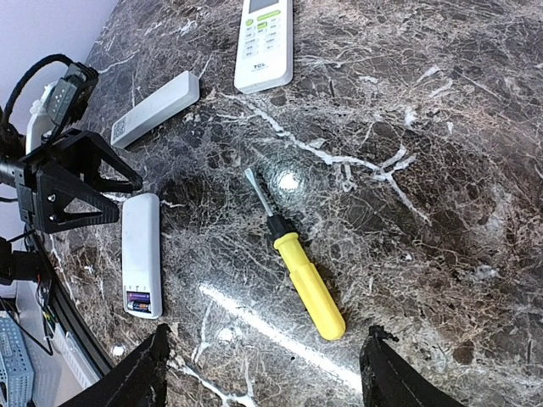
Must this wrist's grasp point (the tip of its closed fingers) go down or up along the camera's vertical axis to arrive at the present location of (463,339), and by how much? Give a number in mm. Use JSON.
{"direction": "down", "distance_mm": 36}

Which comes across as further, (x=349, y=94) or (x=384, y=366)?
(x=349, y=94)

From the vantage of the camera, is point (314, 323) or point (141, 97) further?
point (141, 97)

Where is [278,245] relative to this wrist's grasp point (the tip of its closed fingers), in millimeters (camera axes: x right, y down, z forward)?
(10, -22, 112)

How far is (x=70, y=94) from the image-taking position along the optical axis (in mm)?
187

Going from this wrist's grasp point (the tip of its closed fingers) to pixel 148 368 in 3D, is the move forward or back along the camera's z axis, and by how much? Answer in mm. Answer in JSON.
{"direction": "back", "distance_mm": 17}

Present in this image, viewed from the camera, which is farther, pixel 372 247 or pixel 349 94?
pixel 349 94

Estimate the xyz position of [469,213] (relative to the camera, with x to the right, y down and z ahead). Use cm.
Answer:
(13.4, 0.6, 15.7)

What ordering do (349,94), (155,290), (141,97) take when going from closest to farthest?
(349,94), (155,290), (141,97)

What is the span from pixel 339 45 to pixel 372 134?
0.302 ft

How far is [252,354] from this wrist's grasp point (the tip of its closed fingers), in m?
0.14

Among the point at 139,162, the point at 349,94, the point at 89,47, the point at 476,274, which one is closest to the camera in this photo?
the point at 476,274

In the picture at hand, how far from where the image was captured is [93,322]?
0.35 metres

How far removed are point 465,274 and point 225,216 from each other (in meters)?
0.20

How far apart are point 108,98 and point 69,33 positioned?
34.5cm

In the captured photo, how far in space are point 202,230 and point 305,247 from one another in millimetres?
103

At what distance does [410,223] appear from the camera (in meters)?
0.18

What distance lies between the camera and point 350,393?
17.4cm

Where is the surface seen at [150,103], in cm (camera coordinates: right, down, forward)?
(-13.3, -12.0, 31.2)

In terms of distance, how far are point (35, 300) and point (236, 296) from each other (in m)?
0.58

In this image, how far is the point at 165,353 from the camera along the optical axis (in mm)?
95

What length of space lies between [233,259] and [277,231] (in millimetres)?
55

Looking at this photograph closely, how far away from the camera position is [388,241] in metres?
0.18

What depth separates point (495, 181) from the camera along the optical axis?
0.491 feet

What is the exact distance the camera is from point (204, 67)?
307 mm

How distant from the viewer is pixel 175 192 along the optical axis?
293mm

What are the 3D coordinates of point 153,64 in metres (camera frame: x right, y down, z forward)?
(-0.158, -0.201, 0.367)
